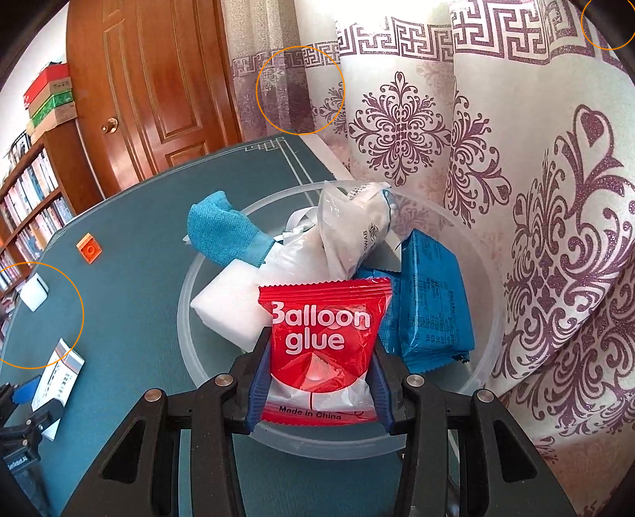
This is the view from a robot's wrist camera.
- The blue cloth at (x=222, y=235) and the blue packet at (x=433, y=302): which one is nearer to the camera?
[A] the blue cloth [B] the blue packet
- [B] the blue packet
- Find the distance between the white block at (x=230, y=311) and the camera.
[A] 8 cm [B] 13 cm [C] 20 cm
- [B] 13 cm
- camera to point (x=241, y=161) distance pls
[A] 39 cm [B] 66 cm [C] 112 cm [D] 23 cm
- [A] 39 cm
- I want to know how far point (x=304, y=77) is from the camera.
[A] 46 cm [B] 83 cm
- [A] 46 cm
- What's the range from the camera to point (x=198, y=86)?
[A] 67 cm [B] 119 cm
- [A] 67 cm
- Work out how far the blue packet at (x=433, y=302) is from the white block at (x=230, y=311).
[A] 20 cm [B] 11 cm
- [B] 11 cm
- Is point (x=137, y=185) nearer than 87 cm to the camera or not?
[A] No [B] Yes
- [B] Yes
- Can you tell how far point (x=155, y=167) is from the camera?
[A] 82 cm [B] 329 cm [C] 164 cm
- [A] 82 cm
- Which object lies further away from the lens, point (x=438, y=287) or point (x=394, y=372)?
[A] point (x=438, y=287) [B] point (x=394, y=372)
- [A] point (x=438, y=287)
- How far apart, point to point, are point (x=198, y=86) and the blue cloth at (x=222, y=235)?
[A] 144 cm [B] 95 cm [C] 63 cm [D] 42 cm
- [B] 95 cm
